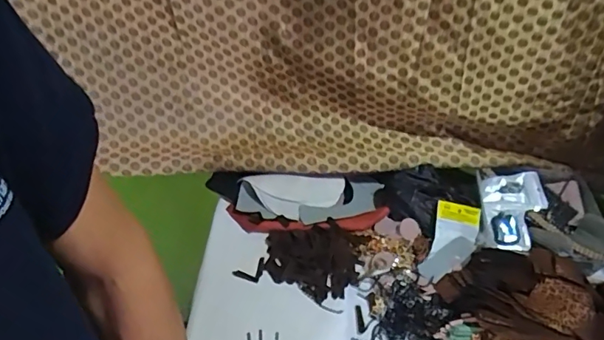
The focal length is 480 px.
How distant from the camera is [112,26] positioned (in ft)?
2.705

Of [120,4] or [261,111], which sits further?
[261,111]

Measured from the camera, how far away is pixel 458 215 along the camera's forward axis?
78.7 centimetres

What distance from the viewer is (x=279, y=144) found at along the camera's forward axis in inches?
35.97

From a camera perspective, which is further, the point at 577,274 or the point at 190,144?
the point at 190,144

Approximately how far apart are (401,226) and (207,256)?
32.0 cm

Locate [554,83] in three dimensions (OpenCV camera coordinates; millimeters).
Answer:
(412, -140, 785)

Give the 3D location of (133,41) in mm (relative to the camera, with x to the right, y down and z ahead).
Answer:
(-293, -224, 839)

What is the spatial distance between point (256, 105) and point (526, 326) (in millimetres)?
570

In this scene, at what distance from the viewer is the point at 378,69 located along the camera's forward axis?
814 mm

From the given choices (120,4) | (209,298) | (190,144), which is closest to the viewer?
(209,298)

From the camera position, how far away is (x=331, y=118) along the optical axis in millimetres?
919

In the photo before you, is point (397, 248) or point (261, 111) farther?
point (261, 111)

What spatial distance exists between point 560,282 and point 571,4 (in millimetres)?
399

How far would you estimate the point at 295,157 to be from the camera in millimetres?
843

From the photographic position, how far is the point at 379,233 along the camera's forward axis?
2.636 ft

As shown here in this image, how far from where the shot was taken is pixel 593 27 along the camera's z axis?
0.716m

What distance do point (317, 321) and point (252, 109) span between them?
1.337ft

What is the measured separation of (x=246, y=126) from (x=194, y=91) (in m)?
0.114

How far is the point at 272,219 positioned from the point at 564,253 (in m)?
0.464

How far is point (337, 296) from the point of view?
734 millimetres

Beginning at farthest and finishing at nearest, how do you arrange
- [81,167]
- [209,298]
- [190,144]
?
[190,144]
[209,298]
[81,167]

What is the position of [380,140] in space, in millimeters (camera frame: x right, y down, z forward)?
(151, -57, 926)
